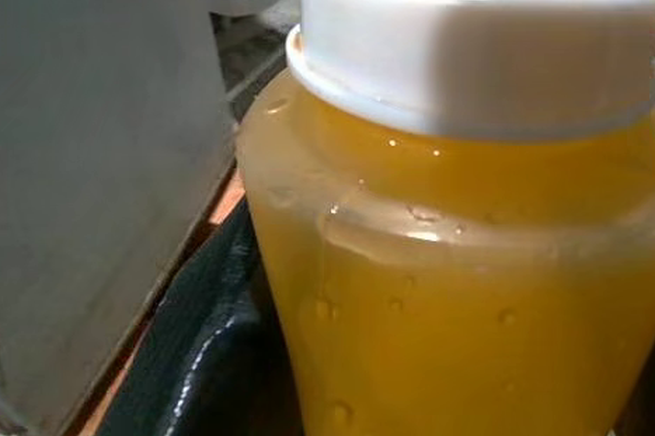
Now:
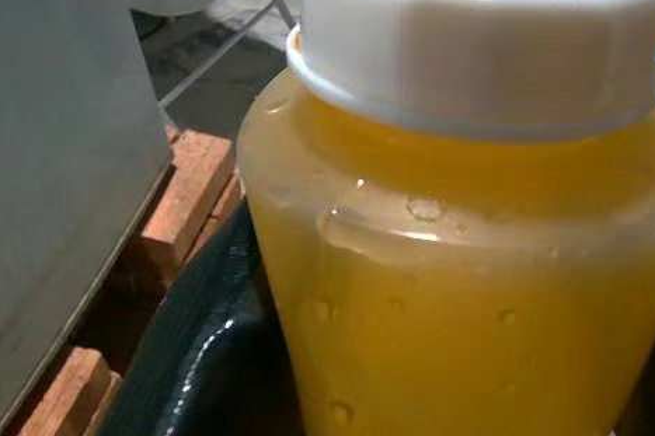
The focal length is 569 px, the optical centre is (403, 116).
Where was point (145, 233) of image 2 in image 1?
[212, 219]
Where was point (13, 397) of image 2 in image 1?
[100, 363]
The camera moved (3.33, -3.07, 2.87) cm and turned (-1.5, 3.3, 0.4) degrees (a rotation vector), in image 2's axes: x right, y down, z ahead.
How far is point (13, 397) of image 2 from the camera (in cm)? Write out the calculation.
Same point in image 1: (100, 363)
Lens distortion: small
Corrected for the turn = (100, 363) rotated by (1.5, -3.3, -0.4) degrees = (62, 356)
Parallax in x = 62 - 13 = 49 px
Pixels from centre = 62 - 403 = -341 px
Depth = (focal length × move right - pixels from centre × move ahead) / parallax = (569 × 3.33 - (-341) × 2.87) / 49 = (1894.77 - (-978.67)) / 49 = 2873.44 / 49 = 58.6 cm
